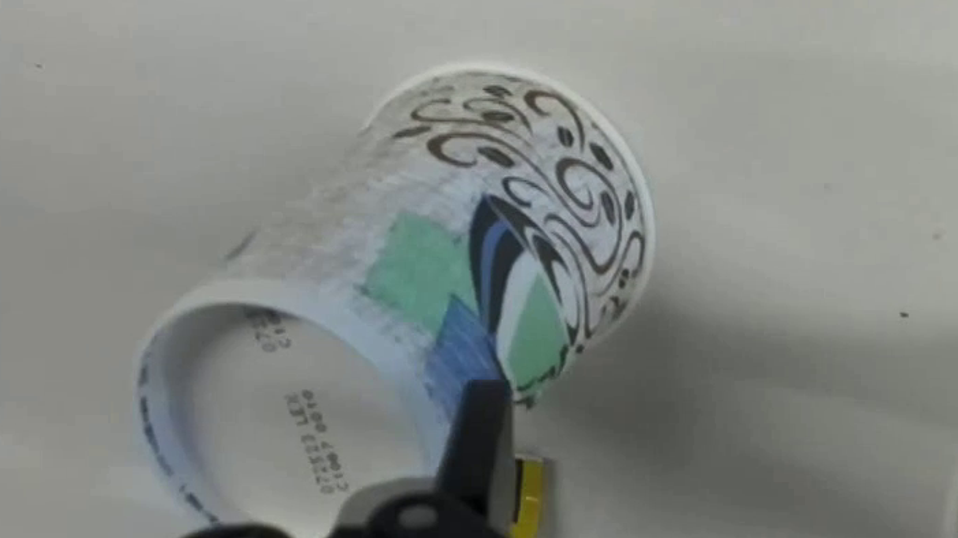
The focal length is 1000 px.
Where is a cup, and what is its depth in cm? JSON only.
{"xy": [455, 265], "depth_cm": 19.1}
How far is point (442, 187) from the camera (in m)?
0.206
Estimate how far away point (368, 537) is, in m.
0.113
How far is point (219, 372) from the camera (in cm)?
18.7
